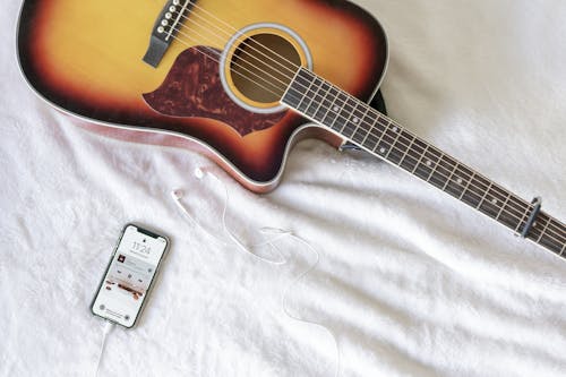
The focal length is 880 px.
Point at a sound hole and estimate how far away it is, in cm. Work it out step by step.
Location: (264, 67)
Opposite edges: (246, 96), (282, 37)
Size in pixels = sqrt((282 - 246)^2 + (96 - 37)^2) = 69 px
Physical size ≈ 9.5 cm
Distance = focal length * physical size / size in pixels = 880 * 9.5 / 69 = 121.2 cm
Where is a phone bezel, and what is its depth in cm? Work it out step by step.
Location: (151, 282)
Opposite edges: (111, 322), (149, 231)
Size in pixels = sqrt((149 - 111)^2 + (322 - 231)^2) = 99 px
Physical size ≈ 14.2 cm
Distance = focal length * physical size / size in pixels = 880 * 14.2 / 99 = 126.2 cm
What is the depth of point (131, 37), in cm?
120.4
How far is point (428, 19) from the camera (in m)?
1.331
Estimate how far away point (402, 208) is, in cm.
127.3
